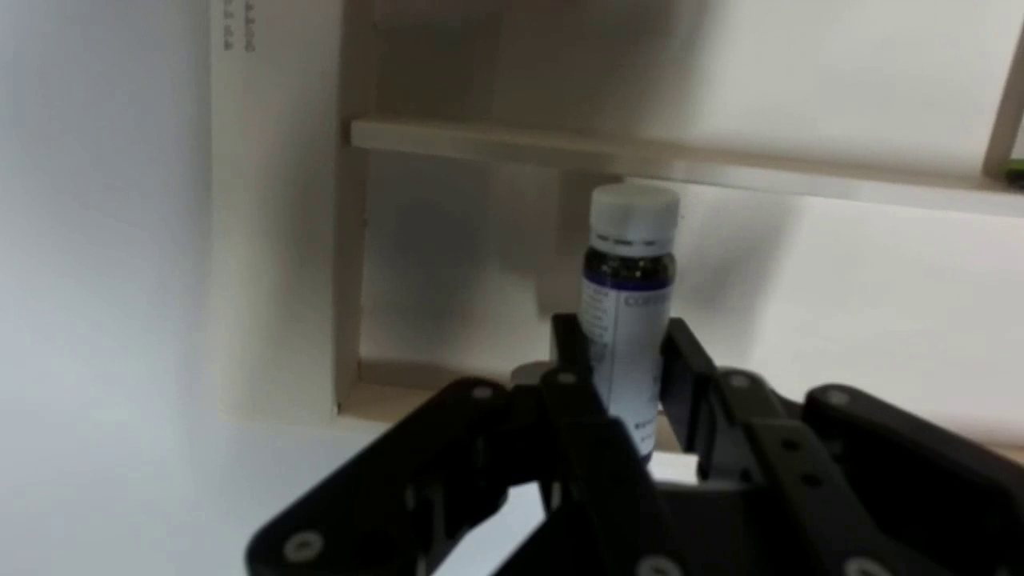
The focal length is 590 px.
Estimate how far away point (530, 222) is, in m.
0.186
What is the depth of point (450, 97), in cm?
17.8
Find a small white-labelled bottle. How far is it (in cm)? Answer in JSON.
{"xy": [634, 209], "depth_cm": 14.4}
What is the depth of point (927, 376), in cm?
19.7
